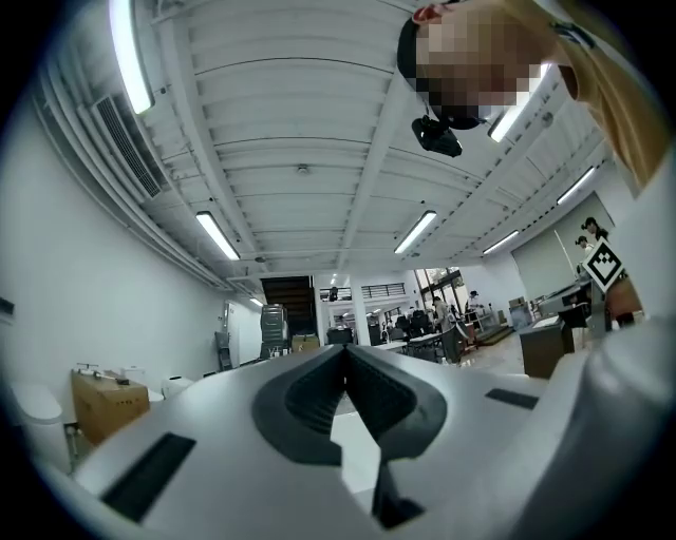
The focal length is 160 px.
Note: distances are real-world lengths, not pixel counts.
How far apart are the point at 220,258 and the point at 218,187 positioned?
207.1cm

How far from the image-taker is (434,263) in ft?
13.987

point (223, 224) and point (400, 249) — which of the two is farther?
point (400, 249)

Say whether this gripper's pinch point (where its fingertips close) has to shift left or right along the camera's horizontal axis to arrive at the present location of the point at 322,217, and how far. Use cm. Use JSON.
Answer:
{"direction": "left", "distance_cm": 28.7}

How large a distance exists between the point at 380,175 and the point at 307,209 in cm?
105.9

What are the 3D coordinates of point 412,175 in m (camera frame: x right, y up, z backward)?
(0.893, 1.161, -1.743)

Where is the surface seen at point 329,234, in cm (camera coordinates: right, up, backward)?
(-21.5, 57.6, -273.2)

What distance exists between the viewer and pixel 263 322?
3.155 metres

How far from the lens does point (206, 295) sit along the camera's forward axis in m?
3.087

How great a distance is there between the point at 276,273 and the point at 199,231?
5.863 feet

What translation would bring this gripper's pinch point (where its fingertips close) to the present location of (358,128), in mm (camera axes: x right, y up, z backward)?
(154, 1372, -1101)

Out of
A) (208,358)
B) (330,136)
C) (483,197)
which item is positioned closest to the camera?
(330,136)

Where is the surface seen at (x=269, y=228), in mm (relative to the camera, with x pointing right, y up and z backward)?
(-1125, 621, -2347)

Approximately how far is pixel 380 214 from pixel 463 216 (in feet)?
4.871

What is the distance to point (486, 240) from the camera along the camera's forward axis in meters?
3.566

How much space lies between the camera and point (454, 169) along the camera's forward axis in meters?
1.629

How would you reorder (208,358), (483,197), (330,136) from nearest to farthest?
1. (330,136)
2. (483,197)
3. (208,358)

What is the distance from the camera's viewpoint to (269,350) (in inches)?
106.62

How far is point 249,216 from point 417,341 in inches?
157.54

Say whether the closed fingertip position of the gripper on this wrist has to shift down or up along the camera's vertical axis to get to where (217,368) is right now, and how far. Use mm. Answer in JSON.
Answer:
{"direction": "down", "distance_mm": 2426}

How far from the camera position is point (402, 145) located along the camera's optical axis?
137.1 cm

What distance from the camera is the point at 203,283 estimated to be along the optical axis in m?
3.001

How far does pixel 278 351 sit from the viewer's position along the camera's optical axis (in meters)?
2.704

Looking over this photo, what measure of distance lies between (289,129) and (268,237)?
1.792 meters

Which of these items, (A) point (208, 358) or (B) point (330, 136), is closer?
(B) point (330, 136)

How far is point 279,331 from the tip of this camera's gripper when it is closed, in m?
3.564

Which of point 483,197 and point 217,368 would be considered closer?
point 483,197
